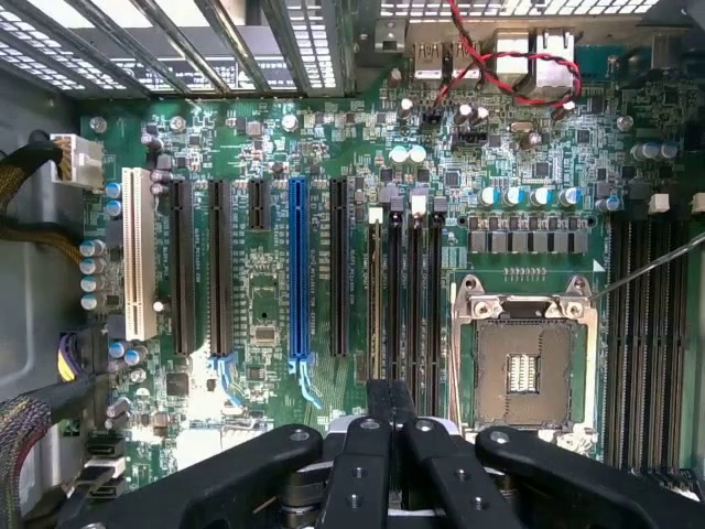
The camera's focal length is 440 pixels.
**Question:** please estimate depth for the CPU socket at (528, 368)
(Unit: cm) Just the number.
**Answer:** 22.4

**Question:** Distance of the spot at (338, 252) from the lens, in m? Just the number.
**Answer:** 0.219

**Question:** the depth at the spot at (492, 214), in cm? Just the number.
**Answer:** 22.1

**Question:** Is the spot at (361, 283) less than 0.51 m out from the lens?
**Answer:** yes

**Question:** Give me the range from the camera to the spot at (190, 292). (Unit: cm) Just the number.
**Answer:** 22.1

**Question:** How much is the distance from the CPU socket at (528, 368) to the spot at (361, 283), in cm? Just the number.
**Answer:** 9.7

